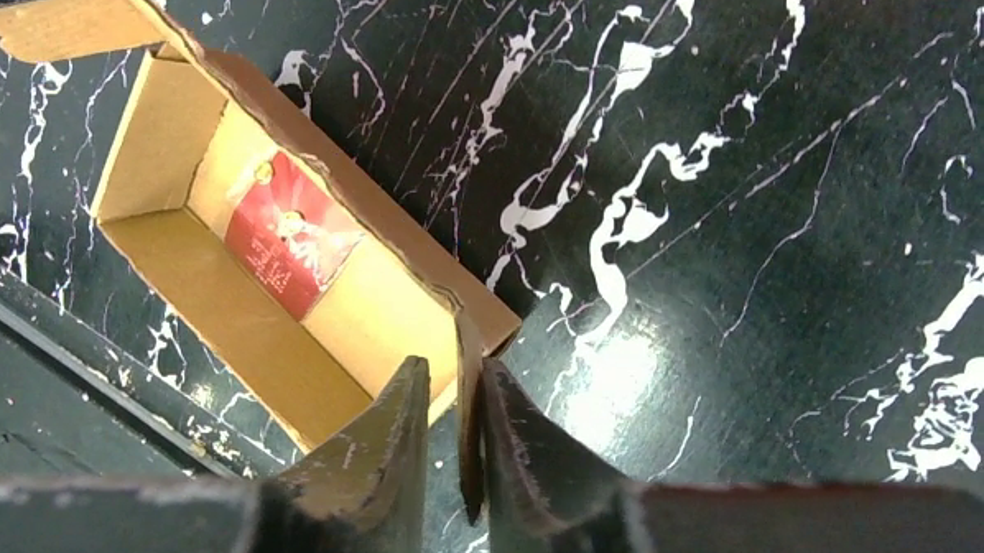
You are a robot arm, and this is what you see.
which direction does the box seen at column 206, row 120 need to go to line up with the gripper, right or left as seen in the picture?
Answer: right
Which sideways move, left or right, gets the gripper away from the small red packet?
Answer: right
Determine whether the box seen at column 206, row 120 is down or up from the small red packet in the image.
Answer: up
